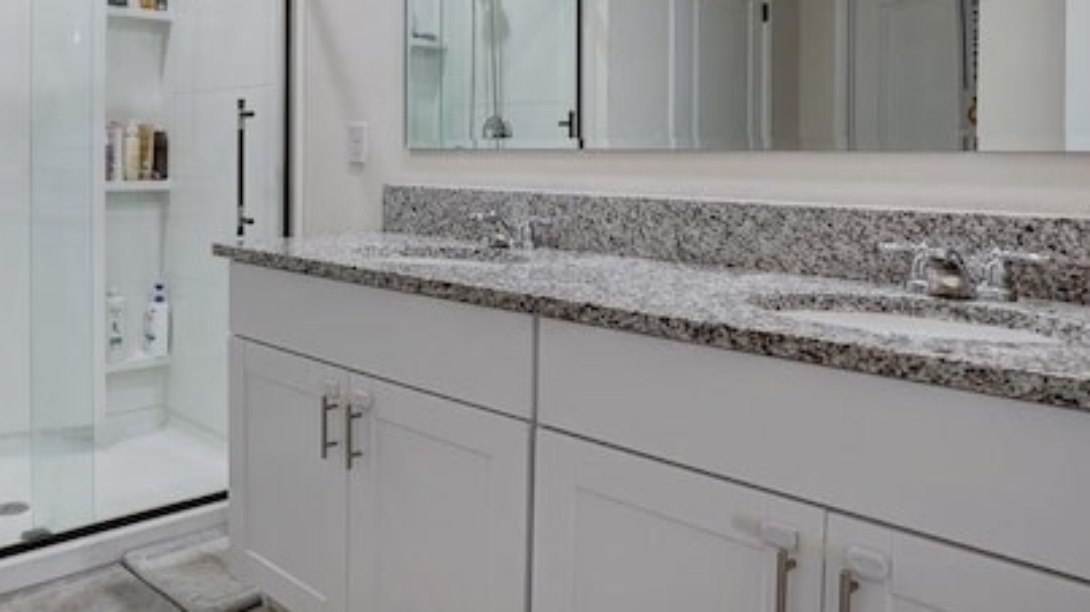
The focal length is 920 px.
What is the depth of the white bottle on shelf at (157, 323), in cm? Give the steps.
Opposite edges: (157, 281), (157, 357)
Actual size ≈ 25.2 cm
Size in pixels = 357 - 281 = 76 px
Depth = focal length * actual size / size in pixels = 920 * 25.2 / 76 = 305.1 cm
